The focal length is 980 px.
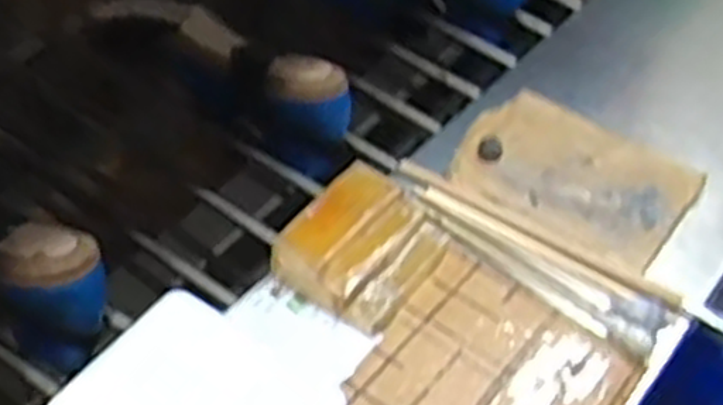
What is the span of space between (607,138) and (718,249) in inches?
4.90

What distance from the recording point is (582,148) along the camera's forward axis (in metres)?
0.780

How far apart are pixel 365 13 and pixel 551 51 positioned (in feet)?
0.737

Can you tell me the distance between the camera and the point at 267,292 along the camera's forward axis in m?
0.635

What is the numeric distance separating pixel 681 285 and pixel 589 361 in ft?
0.347

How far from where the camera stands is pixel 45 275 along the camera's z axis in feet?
1.999

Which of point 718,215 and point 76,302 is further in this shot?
point 718,215

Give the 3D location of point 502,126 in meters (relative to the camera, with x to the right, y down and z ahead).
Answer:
(0.111, -0.060, 0.782)

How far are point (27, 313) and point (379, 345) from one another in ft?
0.745

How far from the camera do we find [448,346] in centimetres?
61.7

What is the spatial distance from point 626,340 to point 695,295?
0.242ft

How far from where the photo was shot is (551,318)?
2.132 feet

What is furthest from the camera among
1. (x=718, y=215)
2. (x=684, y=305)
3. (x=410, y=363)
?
(x=718, y=215)

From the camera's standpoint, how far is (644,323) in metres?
0.636

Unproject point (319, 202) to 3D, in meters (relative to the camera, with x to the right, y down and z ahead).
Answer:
(-0.027, 0.000, 0.643)

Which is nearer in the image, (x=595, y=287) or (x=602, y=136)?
(x=595, y=287)

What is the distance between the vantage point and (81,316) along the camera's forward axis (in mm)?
628

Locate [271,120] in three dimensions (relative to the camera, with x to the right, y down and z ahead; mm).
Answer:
(-71, -65, 785)

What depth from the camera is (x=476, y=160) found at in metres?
0.741

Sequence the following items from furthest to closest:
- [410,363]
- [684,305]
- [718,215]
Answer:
[718,215], [684,305], [410,363]

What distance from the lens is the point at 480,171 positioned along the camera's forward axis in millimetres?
736

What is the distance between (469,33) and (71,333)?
49.8cm

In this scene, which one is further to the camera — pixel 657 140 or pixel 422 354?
pixel 657 140
